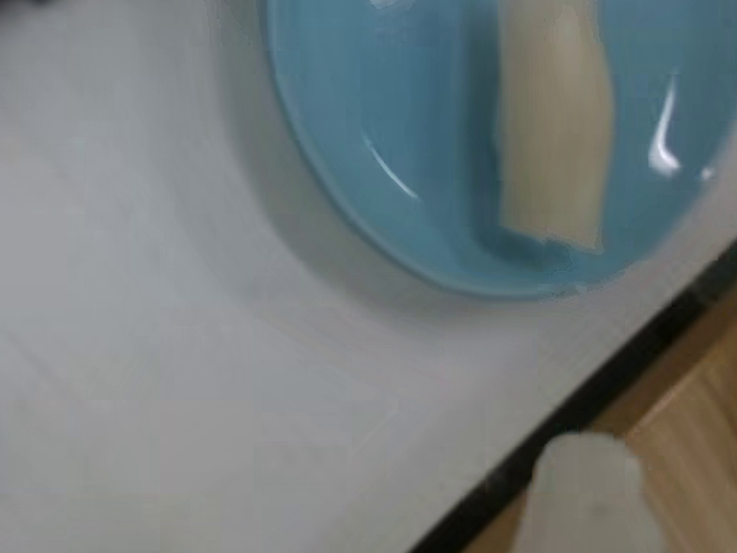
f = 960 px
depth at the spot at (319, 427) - 367 mm
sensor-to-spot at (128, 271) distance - 330 mm
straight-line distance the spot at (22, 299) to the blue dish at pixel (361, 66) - 145 mm
